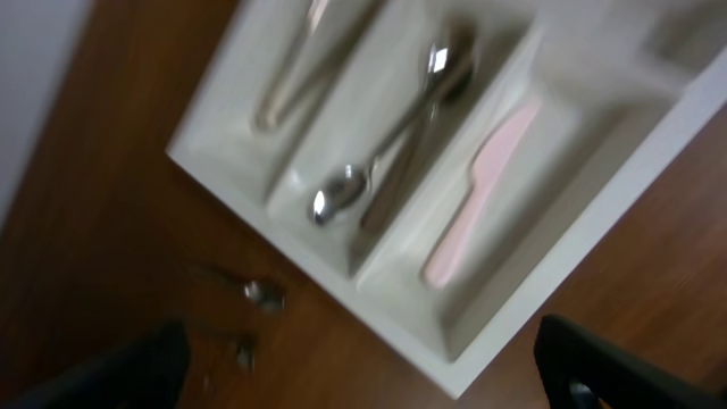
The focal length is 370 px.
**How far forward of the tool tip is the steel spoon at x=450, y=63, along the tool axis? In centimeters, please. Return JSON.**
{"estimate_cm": 25.9}

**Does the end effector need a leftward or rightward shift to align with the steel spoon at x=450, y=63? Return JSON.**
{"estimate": "right"}

